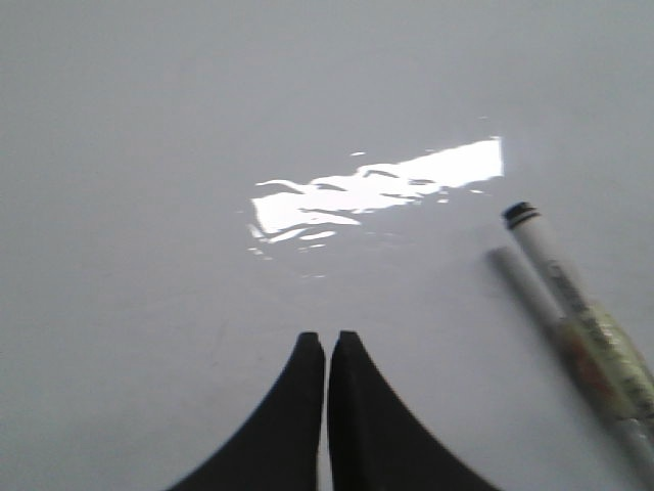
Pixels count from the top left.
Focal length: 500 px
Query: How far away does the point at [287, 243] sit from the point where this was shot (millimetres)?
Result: Approx. 249 mm.
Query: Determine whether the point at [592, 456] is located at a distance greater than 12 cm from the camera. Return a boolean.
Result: True
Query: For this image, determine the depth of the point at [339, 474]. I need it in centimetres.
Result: Approx. 8.8 cm.
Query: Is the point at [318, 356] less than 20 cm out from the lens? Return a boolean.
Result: True
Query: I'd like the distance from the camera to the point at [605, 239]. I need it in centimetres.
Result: Approx. 25.8 cm.
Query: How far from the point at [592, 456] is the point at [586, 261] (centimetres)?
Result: Approx. 9.0 cm.
